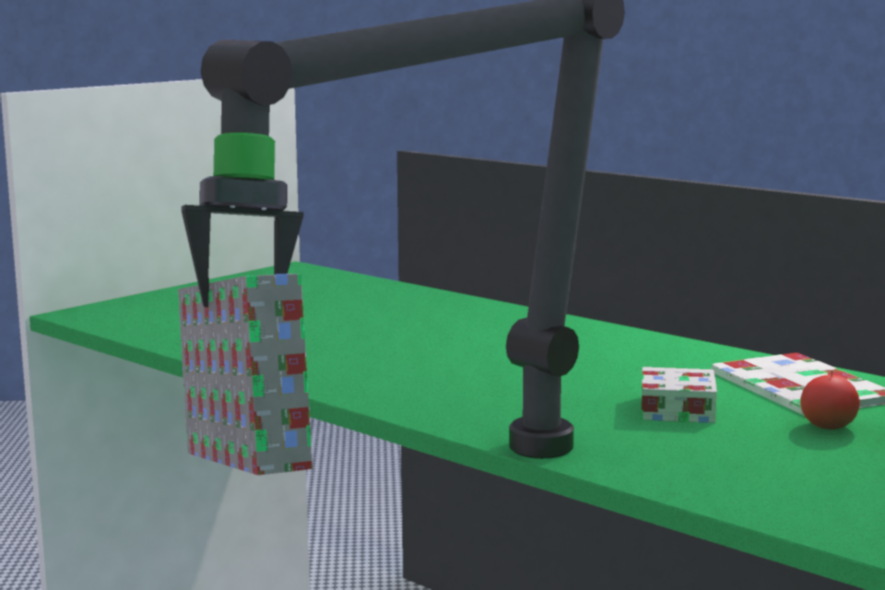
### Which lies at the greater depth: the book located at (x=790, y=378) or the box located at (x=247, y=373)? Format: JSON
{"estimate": "book"}

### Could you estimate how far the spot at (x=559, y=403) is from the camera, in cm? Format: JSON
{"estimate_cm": 175}

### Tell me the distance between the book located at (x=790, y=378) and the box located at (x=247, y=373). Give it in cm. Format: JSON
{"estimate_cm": 108}

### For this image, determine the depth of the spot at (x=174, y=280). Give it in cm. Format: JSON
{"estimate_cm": 276}

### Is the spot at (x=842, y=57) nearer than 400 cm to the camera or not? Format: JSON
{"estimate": false}

